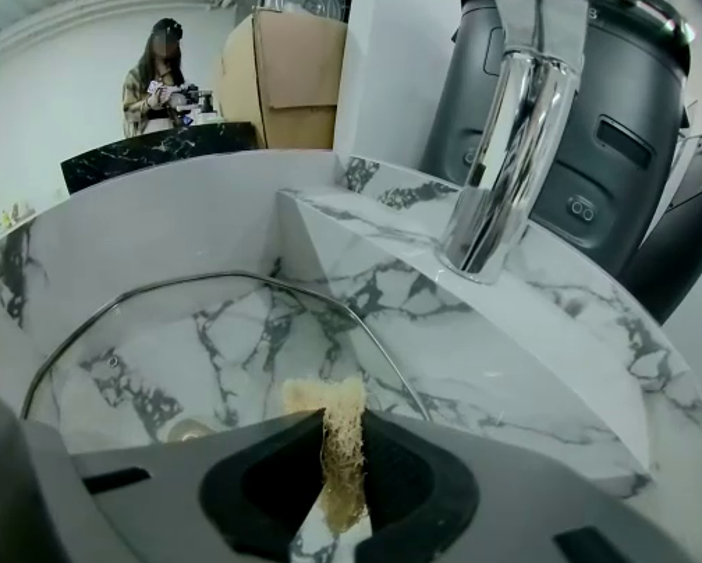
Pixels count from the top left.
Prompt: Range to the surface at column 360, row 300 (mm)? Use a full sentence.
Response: Measured from the camera, the surface at column 360, row 300 is 173 mm away.

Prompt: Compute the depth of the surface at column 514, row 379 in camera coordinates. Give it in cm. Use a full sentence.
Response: The estimated depth of the surface at column 514, row 379 from the camera is 9.1 cm.

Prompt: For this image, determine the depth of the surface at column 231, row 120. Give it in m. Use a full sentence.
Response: Seen from the camera, the surface at column 231, row 120 lies at a depth of 0.487 m.

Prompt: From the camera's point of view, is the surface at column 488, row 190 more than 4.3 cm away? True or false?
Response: true

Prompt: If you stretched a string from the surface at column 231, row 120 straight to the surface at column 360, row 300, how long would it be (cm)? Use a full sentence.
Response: distance from the surface at column 231, row 120 to the surface at column 360, row 300 is roughly 67.5 cm

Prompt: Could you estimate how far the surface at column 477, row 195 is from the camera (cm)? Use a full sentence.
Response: The surface at column 477, row 195 sits 11.3 cm from the camera.

